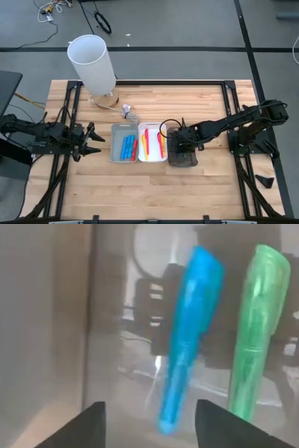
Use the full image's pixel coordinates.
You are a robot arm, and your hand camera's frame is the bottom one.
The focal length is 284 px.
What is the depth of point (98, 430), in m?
0.084
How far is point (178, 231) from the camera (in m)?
0.120
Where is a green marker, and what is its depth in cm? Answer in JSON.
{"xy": [258, 328], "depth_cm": 11.4}
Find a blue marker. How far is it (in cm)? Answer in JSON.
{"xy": [188, 336], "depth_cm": 12.3}
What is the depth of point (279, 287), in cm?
10.8
